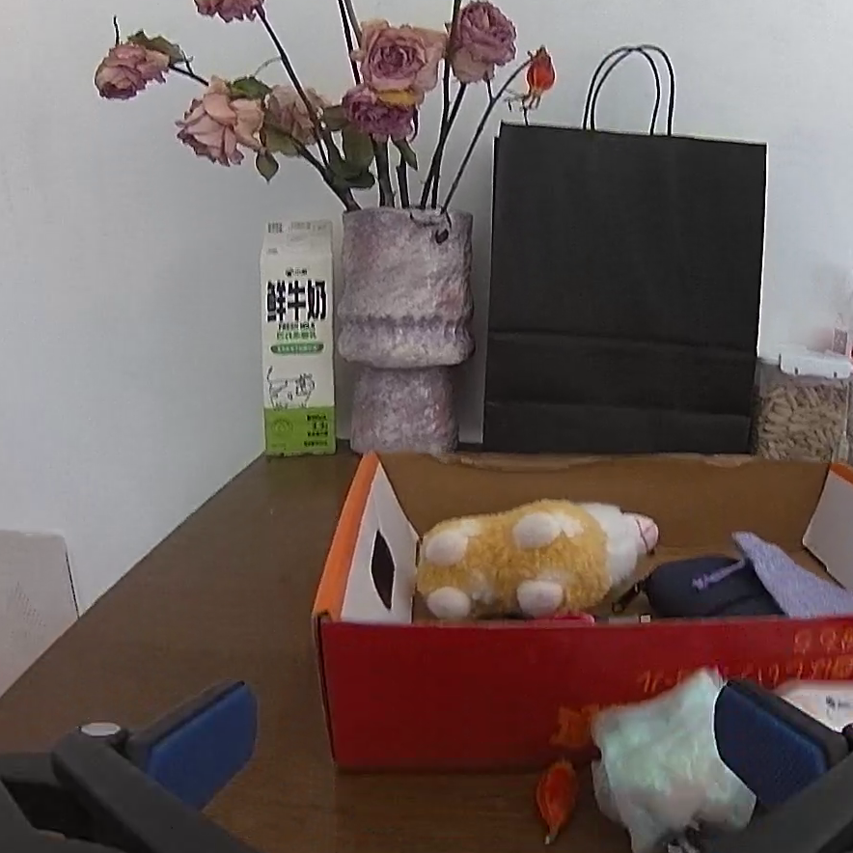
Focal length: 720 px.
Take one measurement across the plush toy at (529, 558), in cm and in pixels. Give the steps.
Real size ≈ 12.4 cm
Edge pixels: (419, 561), (643, 556)
Size in the image = √((643 − 419)² + (561 − 556)²) = 224 px
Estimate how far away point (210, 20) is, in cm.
63.9
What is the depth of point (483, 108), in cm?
65.8
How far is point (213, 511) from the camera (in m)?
0.55
